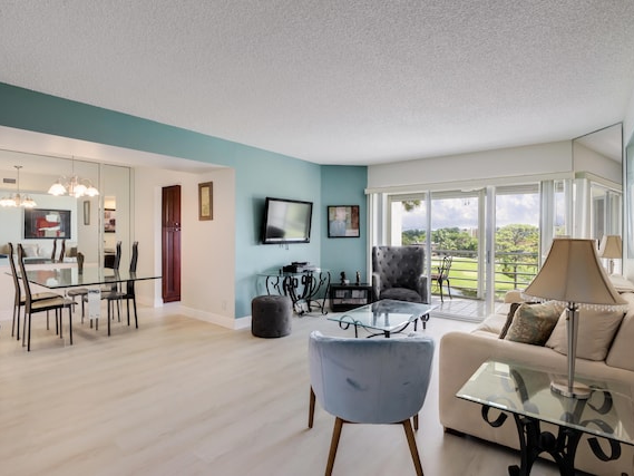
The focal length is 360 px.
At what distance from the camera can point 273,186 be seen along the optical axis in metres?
5.36

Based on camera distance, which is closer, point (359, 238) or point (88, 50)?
point (88, 50)

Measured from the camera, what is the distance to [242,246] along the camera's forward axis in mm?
4895

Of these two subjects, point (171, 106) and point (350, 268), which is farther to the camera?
point (350, 268)

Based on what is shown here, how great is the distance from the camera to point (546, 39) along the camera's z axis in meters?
2.15

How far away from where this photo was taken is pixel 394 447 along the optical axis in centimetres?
216

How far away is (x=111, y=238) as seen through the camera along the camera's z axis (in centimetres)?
659

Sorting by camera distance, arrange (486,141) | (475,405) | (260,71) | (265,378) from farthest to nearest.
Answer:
(486,141), (265,378), (260,71), (475,405)

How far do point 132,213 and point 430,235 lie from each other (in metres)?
5.29

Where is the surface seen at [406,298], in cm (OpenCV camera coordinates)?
(121, 82, 487)

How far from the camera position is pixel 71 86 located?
2976 mm

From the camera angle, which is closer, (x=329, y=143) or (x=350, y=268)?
(x=329, y=143)

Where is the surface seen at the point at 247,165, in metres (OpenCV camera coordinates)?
(-0.96, -1.01, 4.98)

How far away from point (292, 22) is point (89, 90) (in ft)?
6.84

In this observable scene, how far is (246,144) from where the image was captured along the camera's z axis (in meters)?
4.90

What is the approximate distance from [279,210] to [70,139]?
2660 millimetres

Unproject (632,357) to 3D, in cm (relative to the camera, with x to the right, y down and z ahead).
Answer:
(158, 60, 179)

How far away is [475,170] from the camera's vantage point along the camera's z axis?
5.21 metres

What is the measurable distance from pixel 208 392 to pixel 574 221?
15.3ft

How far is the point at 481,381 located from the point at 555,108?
9.44 ft

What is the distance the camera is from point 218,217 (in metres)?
5.00

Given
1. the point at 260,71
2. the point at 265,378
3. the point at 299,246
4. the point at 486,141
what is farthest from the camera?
the point at 299,246

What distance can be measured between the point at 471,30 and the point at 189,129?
3251 mm
